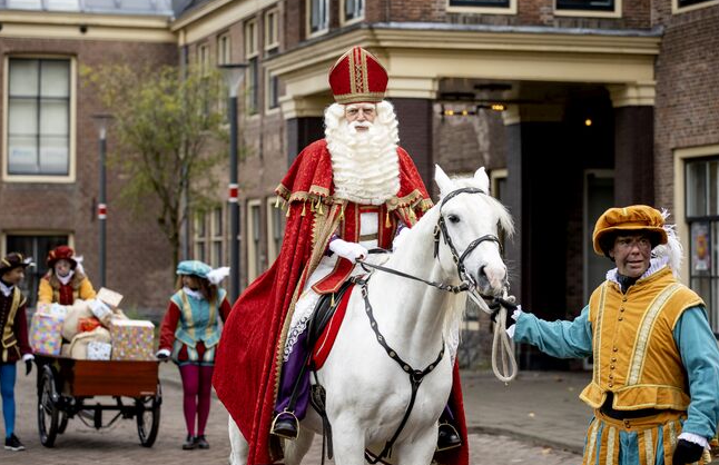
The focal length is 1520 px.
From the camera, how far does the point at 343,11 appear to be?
22.4m

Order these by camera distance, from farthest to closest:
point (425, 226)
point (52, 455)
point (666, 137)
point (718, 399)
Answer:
point (666, 137) > point (52, 455) > point (425, 226) > point (718, 399)

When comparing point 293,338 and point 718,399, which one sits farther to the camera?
point 293,338

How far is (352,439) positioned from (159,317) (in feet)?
108

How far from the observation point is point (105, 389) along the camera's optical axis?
45.1 feet

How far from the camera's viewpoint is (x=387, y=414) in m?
7.26

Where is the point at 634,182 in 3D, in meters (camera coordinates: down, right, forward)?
(-0.67, 3.74, 20.71)

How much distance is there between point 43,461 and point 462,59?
9.51 m

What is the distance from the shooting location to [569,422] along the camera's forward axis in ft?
51.8

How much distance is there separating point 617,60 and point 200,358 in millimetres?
8880

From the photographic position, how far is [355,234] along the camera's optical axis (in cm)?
805

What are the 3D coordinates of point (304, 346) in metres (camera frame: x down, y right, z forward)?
(0.58, -0.28, 7.80)

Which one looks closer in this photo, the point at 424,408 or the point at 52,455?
the point at 424,408

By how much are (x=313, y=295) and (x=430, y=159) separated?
41.7 feet

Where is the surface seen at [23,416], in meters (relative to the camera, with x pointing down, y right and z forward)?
(2.12, -3.86, 17.49)

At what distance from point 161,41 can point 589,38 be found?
22.4 meters

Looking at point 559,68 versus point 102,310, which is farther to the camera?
point 559,68

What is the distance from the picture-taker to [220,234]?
1489 inches

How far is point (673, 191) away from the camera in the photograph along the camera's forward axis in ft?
67.1

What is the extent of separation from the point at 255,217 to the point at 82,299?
2054cm

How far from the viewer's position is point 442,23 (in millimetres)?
20591

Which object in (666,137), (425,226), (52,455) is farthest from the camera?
(666,137)

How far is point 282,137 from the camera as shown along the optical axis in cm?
3303
